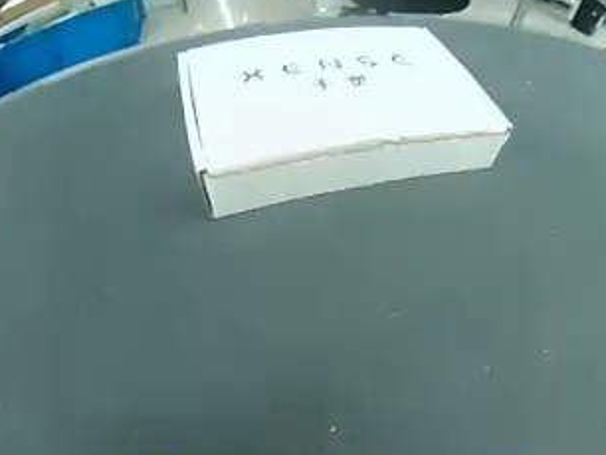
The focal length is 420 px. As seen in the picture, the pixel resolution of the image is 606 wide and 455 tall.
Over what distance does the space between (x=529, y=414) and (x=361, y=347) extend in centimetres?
10.2

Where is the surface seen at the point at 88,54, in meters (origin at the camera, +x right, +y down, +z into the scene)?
(-1.056, -0.921, 1.757)

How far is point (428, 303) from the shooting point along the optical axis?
0.222 m

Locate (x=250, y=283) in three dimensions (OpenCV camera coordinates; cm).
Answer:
(-2.9, 3.0, 22.8)

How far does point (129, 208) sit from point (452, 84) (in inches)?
9.49

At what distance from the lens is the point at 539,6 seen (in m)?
2.576

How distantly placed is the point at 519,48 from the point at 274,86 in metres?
0.330

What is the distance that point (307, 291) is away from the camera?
8.87 inches

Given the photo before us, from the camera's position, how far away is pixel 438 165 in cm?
27.4

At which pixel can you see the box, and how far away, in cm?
(341, 115), 25.6 cm

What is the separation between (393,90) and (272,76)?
0.270ft

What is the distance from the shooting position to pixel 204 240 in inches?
9.63

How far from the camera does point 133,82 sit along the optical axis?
347 millimetres

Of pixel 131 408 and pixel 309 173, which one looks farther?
pixel 309 173

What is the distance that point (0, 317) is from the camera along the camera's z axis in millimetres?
215

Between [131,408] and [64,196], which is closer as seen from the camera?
[131,408]

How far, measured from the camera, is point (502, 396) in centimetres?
19.1
